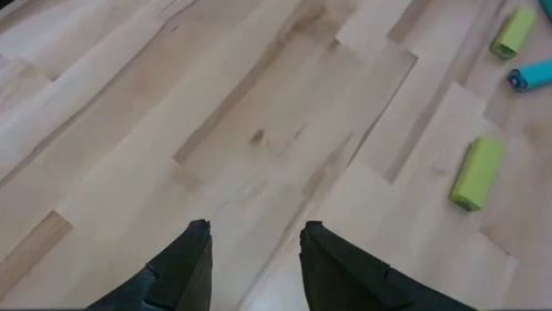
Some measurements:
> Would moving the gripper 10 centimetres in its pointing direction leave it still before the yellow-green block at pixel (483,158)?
yes
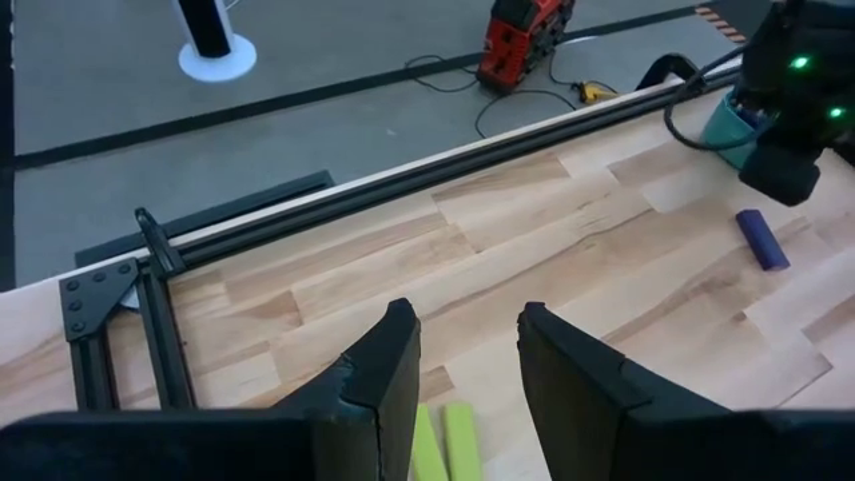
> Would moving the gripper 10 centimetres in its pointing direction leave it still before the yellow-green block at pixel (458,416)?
yes
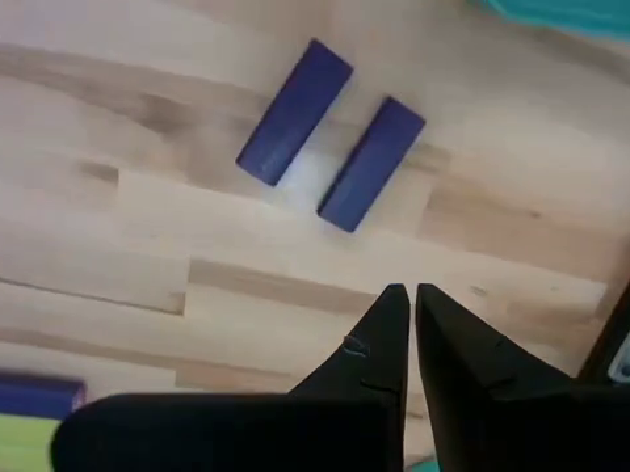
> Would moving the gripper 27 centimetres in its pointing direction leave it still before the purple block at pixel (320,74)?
no
